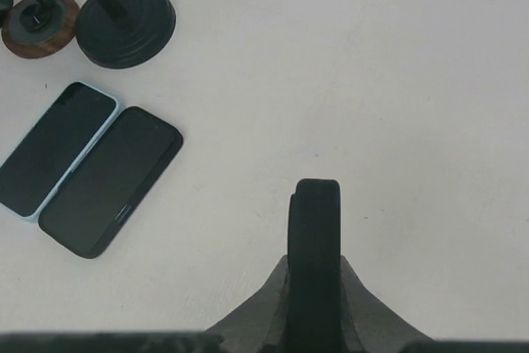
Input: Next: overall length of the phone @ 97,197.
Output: 15.0 cm.
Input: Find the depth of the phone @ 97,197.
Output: 37.7 cm.
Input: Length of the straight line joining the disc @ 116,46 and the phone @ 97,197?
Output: 17.2 cm.
